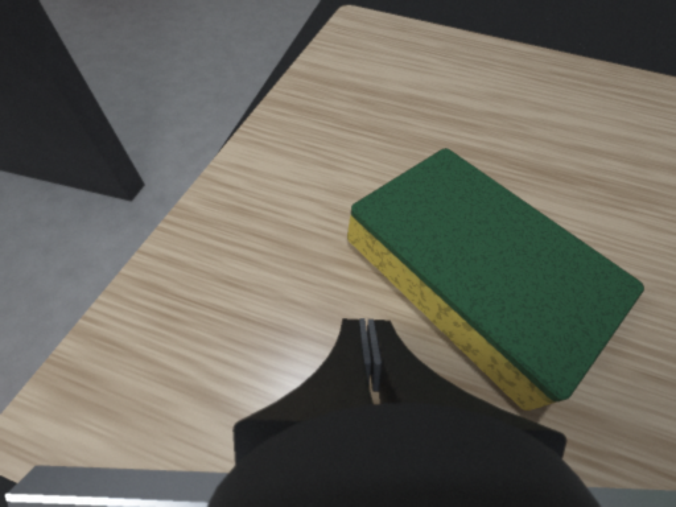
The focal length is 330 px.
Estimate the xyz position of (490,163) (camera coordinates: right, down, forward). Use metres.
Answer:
(0.099, -0.059, 0.217)

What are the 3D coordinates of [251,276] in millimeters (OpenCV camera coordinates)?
(-41, 11, 160)

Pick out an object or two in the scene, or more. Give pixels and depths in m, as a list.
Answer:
- sponge [494,276]: 0.137 m

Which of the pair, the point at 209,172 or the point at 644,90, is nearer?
the point at 209,172

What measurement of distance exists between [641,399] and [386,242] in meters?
0.12

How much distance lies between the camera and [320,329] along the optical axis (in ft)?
0.48

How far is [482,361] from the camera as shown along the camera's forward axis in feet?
0.45

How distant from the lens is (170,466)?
116 millimetres

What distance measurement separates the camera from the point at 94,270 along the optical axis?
1.08 metres

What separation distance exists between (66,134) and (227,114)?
696 millimetres

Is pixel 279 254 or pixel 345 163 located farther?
pixel 345 163

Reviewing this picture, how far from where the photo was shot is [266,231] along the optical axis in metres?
0.17

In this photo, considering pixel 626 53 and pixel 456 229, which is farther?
pixel 626 53

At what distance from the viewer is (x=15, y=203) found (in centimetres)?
120.1

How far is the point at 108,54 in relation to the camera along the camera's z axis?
1.78m

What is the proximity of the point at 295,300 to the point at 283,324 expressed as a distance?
1.2 centimetres

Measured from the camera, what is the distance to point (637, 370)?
147 mm

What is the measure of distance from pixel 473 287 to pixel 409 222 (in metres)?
0.04
